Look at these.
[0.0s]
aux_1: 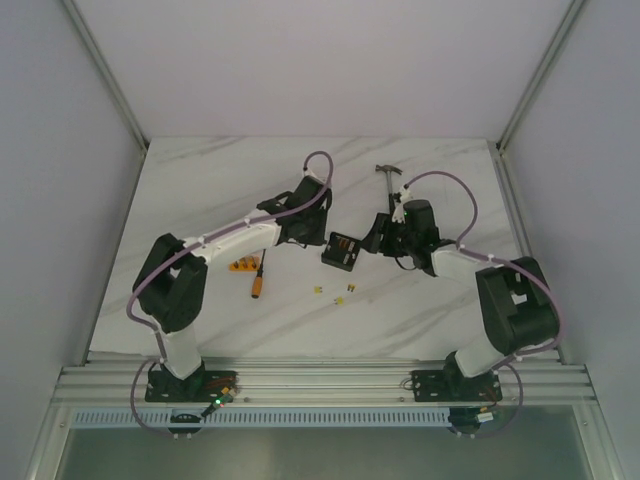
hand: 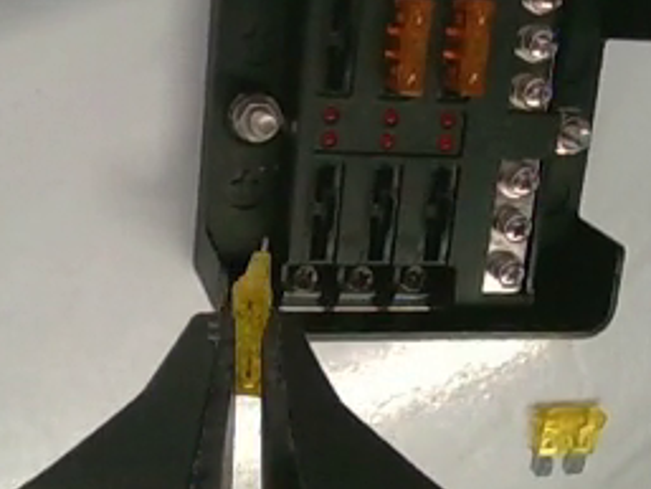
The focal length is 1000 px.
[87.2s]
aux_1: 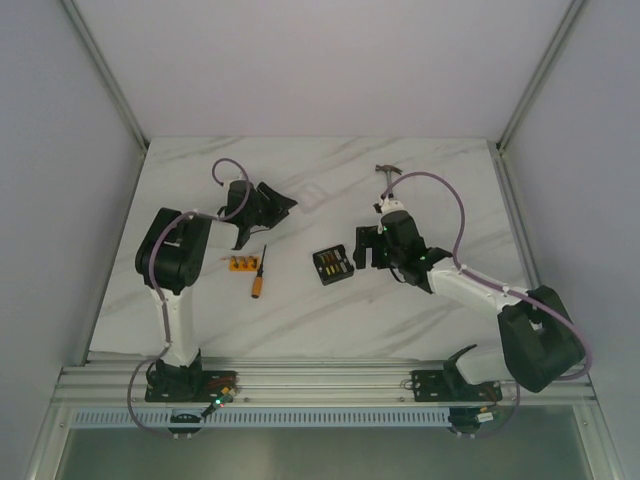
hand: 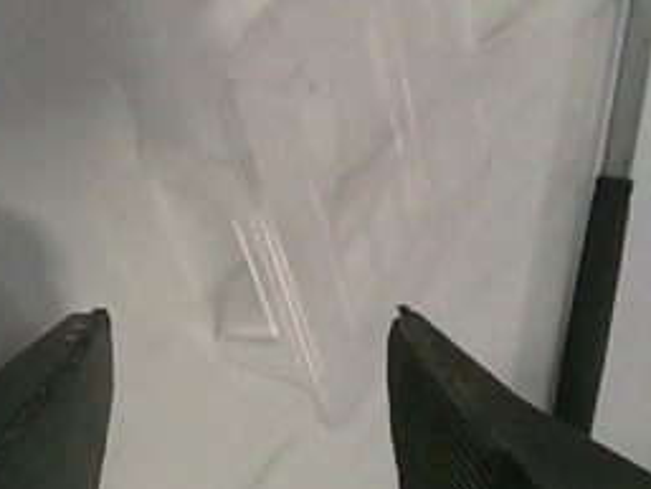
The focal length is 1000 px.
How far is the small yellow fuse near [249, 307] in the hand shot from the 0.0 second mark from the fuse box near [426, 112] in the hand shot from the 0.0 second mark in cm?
7.6 cm
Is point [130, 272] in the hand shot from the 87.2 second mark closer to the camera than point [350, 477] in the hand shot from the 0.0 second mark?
no
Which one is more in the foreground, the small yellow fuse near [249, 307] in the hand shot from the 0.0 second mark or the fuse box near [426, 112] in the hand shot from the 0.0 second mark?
the small yellow fuse
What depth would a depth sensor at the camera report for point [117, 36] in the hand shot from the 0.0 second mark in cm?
20.7 cm
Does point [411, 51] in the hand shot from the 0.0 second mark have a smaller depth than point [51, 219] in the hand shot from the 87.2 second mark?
no
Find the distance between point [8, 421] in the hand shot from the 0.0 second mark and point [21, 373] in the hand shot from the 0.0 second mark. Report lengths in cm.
1.2 cm
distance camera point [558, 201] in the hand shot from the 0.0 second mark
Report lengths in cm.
21.8 cm
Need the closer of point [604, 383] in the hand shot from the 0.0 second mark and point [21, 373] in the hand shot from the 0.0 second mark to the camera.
point [21, 373] in the hand shot from the 0.0 second mark
